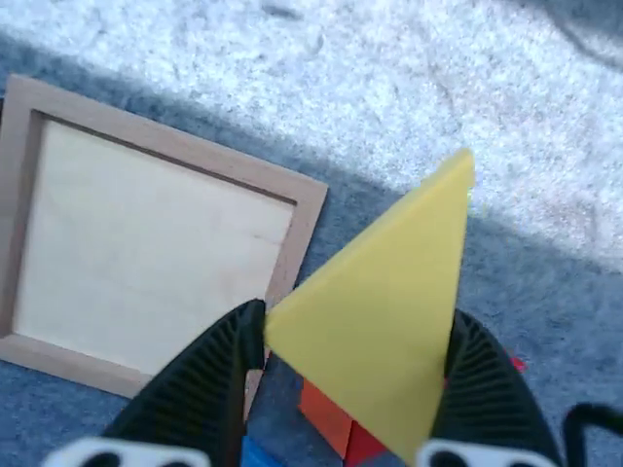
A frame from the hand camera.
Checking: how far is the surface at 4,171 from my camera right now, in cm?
I'd estimate 16.0cm.
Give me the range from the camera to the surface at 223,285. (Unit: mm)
It's about 176mm away.
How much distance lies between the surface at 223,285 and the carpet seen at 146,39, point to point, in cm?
My estimate is 9.4cm.
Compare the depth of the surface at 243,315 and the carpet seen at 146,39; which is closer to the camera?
The surface at 243,315, it seems.
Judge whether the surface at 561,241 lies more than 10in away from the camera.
No.
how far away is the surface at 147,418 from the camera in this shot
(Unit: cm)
8.0cm, roughly.
